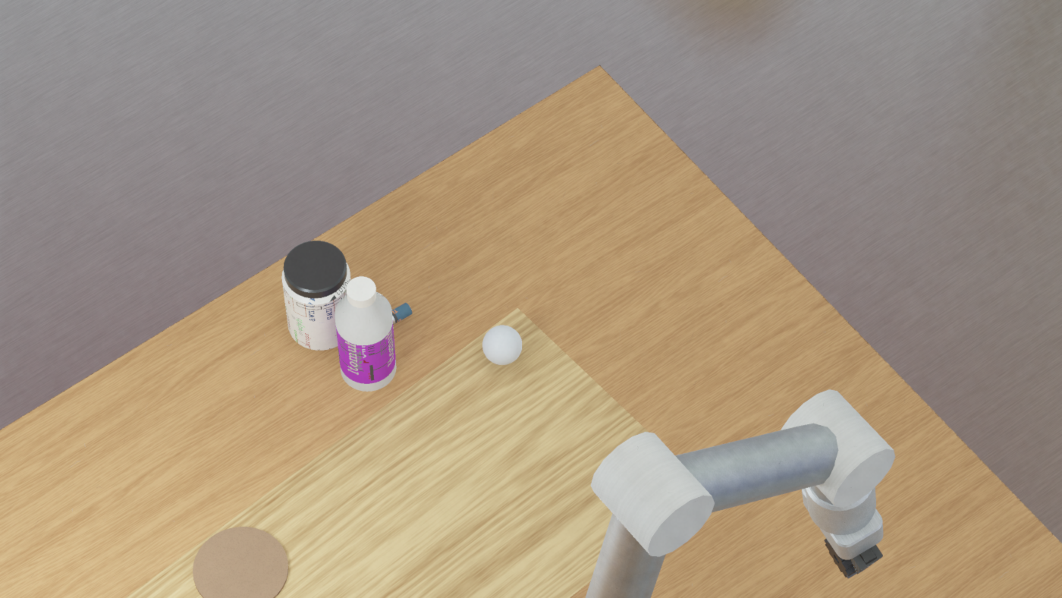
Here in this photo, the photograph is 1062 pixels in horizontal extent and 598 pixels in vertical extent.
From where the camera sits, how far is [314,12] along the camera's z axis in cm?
474.1

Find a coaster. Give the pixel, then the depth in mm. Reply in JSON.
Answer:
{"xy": [240, 564], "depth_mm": 3288}

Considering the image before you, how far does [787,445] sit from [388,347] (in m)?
0.664

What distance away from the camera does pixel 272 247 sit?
14.802 feet

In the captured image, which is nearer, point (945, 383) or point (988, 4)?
point (945, 383)

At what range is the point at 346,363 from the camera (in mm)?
3376

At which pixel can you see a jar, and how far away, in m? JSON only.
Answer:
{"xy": [314, 292], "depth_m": 3.341}

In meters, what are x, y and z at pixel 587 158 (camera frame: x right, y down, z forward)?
(0.063, -0.156, 3.571)

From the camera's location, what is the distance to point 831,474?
2.850 meters

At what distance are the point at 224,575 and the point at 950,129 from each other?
169.9 centimetres

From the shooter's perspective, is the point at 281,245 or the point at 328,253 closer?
the point at 328,253

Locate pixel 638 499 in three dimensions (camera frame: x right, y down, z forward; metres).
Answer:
(0.090, 0.168, 2.698)

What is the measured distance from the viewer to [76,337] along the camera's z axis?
174.48 inches

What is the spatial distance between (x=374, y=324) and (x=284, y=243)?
1219 mm

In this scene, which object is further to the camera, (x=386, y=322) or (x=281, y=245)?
(x=281, y=245)

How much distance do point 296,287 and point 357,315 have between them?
0.080 metres

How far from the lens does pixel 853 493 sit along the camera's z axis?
9.443 ft

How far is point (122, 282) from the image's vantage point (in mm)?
4481

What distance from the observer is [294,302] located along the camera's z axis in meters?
3.364
